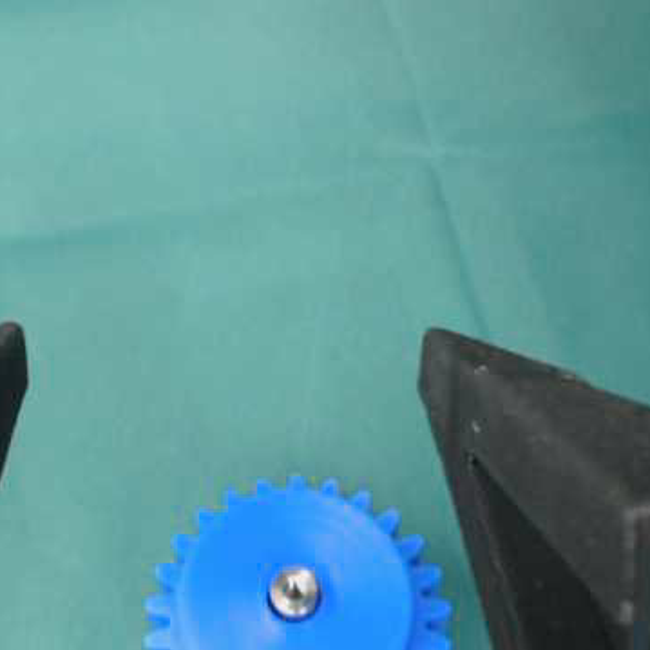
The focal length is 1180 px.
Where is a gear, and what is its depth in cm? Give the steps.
Location: (294, 594)
Opposite edges: (162, 589), (435, 589)
Apparent size = 435 − 162 = 273 px
Real size ≈ 7.1 cm
Depth = focal length × real size ÷ apparent size = 1180 × 7.1 ÷ 273 = 30.7 cm
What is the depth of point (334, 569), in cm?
29.6
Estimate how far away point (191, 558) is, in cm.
30.1
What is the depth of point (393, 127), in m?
0.428
